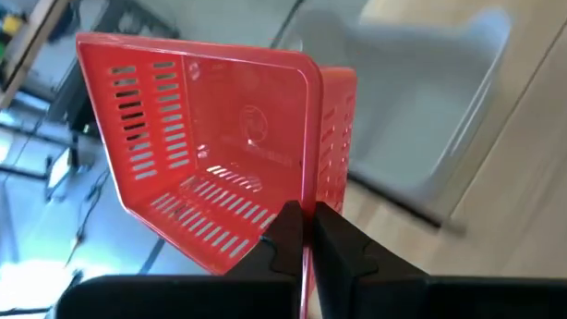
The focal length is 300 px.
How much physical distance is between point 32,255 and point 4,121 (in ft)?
4.34

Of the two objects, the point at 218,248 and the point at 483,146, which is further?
the point at 483,146

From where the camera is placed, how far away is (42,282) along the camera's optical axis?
264.7 cm

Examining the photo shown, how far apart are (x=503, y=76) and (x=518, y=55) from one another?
0.108ft

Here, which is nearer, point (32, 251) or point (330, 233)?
point (330, 233)

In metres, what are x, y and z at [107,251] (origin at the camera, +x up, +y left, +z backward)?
(-0.705, 1.355, -2.280)

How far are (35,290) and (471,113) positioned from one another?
3578 mm

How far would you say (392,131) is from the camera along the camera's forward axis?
1.451 feet

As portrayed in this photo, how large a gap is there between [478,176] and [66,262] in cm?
314.7

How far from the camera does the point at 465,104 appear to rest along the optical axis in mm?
407

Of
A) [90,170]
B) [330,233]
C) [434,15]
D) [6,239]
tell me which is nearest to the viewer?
[330,233]

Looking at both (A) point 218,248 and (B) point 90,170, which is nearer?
(A) point 218,248

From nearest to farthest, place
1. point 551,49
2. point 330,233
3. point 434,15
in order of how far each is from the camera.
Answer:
point 330,233
point 551,49
point 434,15

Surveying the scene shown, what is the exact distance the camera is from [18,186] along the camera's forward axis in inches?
140.70

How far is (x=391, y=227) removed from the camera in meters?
0.41

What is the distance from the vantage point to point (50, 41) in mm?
2522

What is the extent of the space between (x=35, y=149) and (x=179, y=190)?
12.126 ft

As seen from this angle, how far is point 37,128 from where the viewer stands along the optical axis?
8.814ft

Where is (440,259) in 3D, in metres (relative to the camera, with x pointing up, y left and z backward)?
(-0.125, -0.197, -0.368)

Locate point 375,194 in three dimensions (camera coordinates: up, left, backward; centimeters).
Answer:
(-5.2, -13.5, -43.8)

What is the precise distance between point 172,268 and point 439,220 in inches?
70.42

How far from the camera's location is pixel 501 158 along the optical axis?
36.5 cm

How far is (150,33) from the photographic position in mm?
2794
